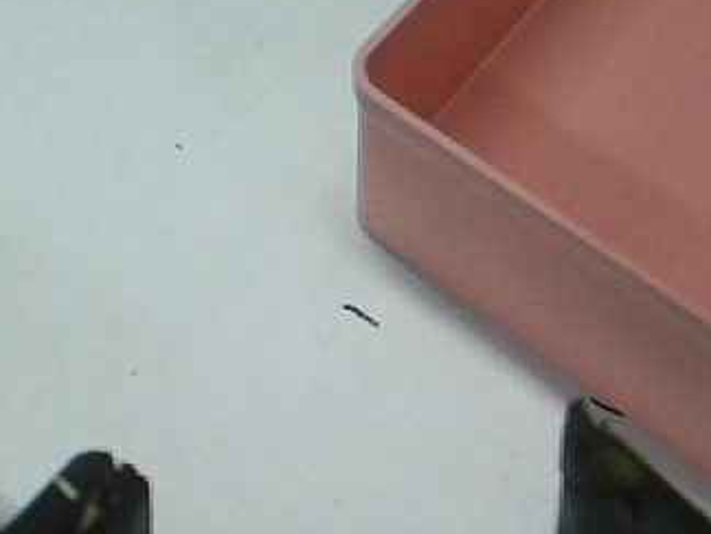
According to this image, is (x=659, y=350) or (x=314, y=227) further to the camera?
(x=314, y=227)

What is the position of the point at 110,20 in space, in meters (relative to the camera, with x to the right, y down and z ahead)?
(-0.104, -0.104, 0.453)

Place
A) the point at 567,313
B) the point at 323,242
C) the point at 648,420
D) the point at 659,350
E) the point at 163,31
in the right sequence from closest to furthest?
1. the point at 659,350
2. the point at 567,313
3. the point at 648,420
4. the point at 323,242
5. the point at 163,31

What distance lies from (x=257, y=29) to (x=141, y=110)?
0.06 m

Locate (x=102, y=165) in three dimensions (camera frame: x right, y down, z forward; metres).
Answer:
(-0.100, -0.040, 0.423)

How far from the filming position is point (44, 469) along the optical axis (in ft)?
1.22

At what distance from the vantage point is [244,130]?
43.8 centimetres

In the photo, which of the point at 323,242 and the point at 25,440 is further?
the point at 323,242

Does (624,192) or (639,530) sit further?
(624,192)

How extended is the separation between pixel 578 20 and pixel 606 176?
0.08 metres

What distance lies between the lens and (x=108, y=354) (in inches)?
15.40

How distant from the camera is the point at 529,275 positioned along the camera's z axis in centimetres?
35.8

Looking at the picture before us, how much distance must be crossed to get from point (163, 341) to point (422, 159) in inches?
4.86

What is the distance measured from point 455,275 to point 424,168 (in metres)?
0.07

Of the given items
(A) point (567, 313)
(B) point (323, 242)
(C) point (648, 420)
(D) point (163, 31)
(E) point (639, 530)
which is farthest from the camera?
(D) point (163, 31)

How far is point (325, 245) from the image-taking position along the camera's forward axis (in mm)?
420

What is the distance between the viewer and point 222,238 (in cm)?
41.6

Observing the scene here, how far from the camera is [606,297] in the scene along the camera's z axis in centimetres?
33.7

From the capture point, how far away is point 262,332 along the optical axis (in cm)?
40.2

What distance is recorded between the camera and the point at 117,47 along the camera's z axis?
1.469 ft

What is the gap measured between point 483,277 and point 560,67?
0.13m

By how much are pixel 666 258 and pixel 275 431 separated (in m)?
0.17

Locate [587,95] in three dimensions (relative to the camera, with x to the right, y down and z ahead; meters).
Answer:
(0.098, -0.072, 0.457)
